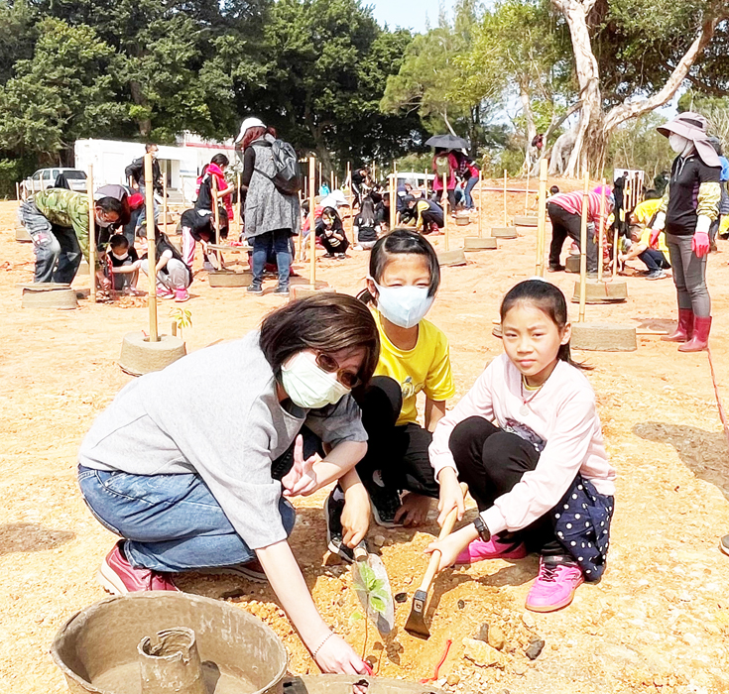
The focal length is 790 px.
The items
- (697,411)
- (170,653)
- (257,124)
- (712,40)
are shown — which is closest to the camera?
(170,653)

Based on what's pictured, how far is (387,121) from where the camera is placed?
117 feet

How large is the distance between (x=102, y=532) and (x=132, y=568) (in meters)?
0.49

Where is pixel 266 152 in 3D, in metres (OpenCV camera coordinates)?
(-0.92, -1.83, 7.41)

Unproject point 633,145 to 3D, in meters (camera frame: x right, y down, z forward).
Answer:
(9.67, -7.26, 28.45)

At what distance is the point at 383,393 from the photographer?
2.44 m

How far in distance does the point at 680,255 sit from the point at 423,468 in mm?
3376

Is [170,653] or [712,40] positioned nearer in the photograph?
[170,653]

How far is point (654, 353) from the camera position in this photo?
540 cm

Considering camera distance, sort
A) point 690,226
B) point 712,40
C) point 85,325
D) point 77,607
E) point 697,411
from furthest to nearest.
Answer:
point 712,40, point 85,325, point 690,226, point 697,411, point 77,607

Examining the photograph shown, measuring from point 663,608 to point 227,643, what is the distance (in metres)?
1.18

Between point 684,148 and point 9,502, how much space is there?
4.24 metres

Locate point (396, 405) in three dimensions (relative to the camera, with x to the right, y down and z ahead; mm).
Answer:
(99, 184, 2459)

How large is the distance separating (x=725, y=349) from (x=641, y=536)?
11.6 feet

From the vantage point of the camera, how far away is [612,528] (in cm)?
261

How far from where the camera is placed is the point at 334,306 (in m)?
1.81

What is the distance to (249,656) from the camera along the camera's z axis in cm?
173

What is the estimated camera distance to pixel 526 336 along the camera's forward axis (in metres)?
2.12

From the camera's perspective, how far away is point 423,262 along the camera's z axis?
242cm

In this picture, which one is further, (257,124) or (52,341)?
(257,124)

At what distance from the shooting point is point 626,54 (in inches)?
757

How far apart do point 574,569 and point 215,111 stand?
99.2ft

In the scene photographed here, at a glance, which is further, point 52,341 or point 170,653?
point 52,341
